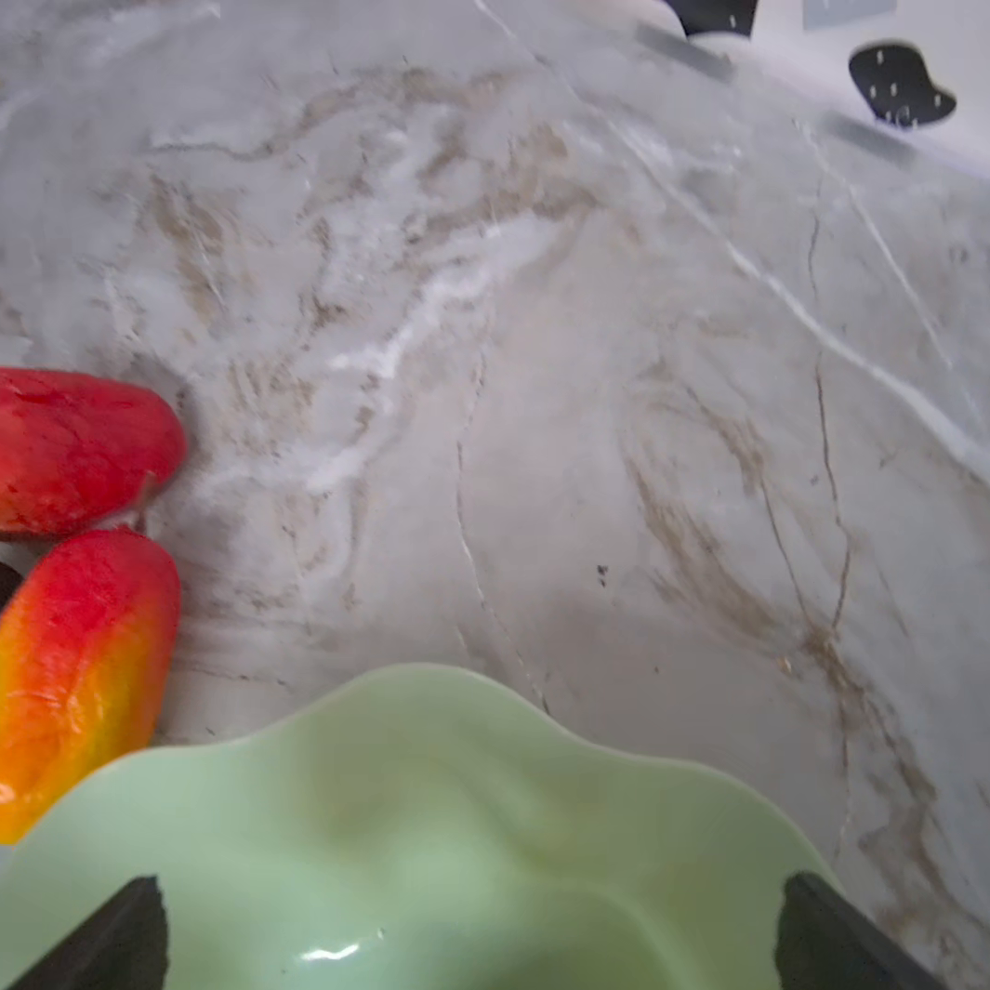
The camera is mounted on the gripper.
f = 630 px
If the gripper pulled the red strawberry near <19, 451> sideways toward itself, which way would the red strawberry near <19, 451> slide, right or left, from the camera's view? right
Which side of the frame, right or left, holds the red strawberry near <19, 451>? left
